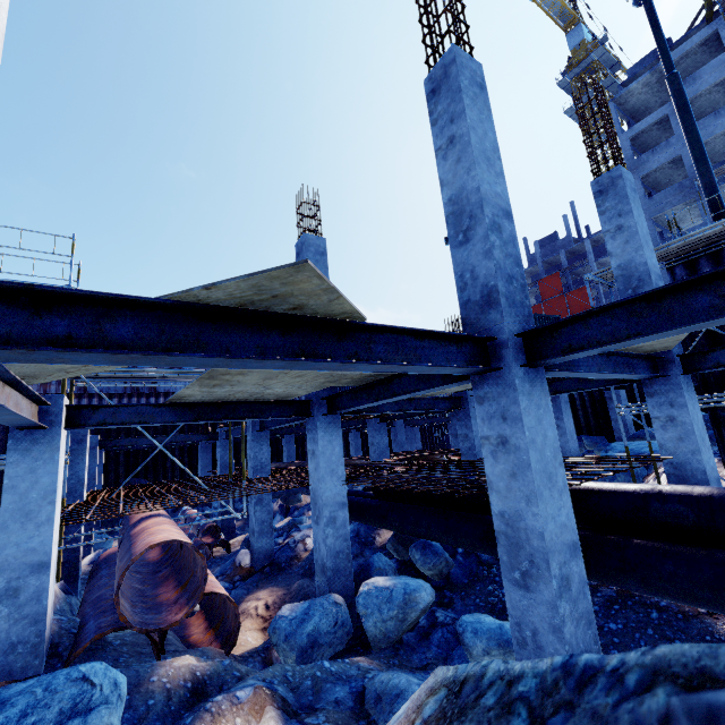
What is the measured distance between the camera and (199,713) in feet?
12.4

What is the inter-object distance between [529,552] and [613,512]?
235cm

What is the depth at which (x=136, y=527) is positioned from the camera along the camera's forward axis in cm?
777

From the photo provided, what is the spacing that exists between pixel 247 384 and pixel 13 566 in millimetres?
4026

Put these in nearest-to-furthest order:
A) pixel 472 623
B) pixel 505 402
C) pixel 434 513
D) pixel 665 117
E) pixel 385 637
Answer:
pixel 505 402 < pixel 472 623 < pixel 385 637 < pixel 434 513 < pixel 665 117

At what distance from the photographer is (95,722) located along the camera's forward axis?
3.23m

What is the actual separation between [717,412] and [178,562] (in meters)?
13.9

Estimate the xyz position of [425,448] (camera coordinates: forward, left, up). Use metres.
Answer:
(40.12, -6.96, -9.47)

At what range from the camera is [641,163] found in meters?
31.5

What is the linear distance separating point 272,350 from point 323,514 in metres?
5.83

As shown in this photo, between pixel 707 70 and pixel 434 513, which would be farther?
pixel 707 70

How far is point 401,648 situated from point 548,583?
3.76 metres

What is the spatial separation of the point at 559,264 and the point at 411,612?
72.5 metres

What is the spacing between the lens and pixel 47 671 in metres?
5.02

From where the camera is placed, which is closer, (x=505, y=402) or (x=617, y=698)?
(x=617, y=698)

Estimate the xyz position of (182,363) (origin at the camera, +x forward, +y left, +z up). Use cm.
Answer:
(249, 124, 0)

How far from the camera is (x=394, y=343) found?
3.52 meters

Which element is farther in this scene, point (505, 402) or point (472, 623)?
point (472, 623)

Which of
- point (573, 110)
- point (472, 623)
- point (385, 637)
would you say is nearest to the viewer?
point (472, 623)

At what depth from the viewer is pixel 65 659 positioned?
5.23 m

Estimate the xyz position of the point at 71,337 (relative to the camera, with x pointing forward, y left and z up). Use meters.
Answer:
(2.16, 1.73, 0.15)

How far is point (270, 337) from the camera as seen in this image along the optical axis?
2.84m

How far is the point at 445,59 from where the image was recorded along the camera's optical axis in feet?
16.6
